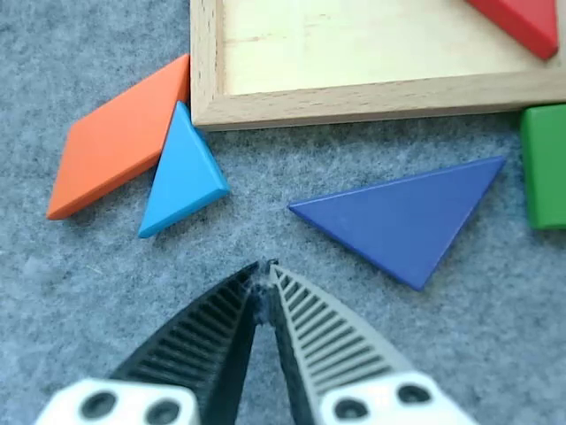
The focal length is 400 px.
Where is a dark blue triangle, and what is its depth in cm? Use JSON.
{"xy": [401, 223], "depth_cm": 11.9}
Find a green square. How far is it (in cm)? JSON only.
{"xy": [543, 123], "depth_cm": 11.4}
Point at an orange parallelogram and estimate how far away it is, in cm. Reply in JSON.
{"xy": [115, 143], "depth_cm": 13.7}
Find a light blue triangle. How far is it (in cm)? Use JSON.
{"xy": [189, 181], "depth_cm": 13.2}
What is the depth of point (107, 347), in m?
0.14
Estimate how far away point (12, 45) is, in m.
0.16
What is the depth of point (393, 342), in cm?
12.7
